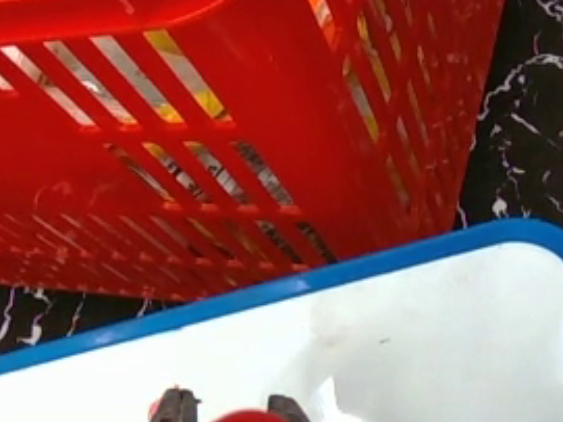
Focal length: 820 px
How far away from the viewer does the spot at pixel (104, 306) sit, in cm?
Somewhere near 43.2 cm.
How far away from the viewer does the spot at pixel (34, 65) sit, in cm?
Somewhere near 22.0 cm.
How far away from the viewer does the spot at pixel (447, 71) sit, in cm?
Somewhere near 32.1 cm.
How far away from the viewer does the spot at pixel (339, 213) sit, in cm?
Somewhere near 25.1 cm.
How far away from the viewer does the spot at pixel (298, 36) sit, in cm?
Somewhere near 18.9 cm.
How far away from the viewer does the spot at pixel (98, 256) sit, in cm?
Somewhere near 35.5 cm.
